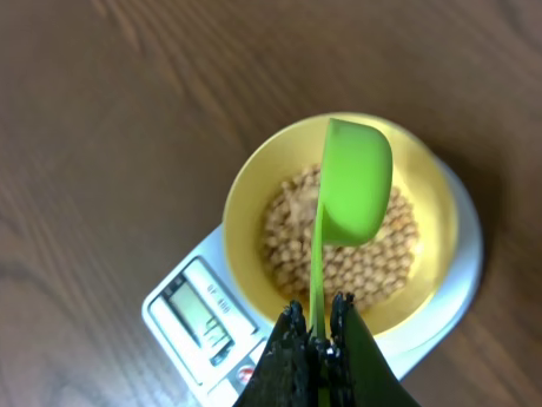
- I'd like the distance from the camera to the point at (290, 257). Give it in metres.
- 0.224 metres
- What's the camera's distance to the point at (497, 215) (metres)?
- 0.248 metres
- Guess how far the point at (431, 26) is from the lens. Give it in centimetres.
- 29.7 centimetres
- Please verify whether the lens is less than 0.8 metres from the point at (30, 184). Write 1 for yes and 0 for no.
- 1
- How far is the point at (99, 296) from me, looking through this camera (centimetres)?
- 30.8 centimetres
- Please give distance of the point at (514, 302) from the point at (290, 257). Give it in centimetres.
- 14.9 centimetres
